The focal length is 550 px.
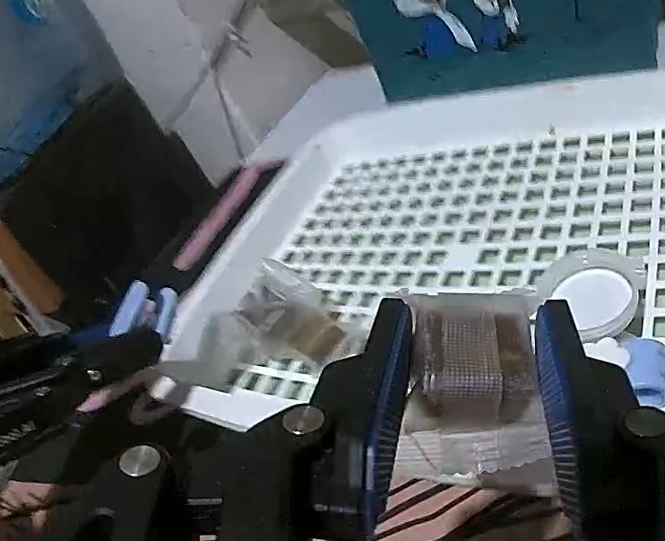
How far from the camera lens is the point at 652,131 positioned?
27.8cm

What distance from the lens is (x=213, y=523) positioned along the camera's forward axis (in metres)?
0.080

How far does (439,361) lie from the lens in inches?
4.76

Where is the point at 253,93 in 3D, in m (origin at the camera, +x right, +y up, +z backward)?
(-0.095, 0.194, -0.597)

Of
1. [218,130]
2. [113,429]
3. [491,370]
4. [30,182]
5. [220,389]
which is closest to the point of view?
[491,370]

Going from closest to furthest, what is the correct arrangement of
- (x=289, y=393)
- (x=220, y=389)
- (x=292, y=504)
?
(x=292, y=504), (x=289, y=393), (x=220, y=389)

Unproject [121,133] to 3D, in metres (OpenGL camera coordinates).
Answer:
(-0.239, 0.138, -0.566)

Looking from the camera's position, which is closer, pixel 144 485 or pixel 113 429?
pixel 144 485

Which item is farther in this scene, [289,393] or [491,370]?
[289,393]

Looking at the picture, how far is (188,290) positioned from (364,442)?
360 mm

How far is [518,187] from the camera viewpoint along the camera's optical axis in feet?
0.993

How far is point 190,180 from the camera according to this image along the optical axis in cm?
66.3

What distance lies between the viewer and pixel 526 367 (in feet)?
0.373

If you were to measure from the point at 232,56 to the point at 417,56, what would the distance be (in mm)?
223

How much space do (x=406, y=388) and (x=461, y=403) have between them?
1.4cm

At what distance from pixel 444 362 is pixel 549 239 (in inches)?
6.88

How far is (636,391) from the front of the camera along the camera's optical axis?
16.8 centimetres

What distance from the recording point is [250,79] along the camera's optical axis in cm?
59.5

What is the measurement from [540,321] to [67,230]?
51.1cm

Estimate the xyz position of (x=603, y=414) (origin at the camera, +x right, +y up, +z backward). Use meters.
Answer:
(0.043, -0.025, -0.081)

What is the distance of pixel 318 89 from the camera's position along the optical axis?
0.616 metres

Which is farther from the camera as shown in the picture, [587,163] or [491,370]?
[587,163]

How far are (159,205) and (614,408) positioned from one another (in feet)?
1.953
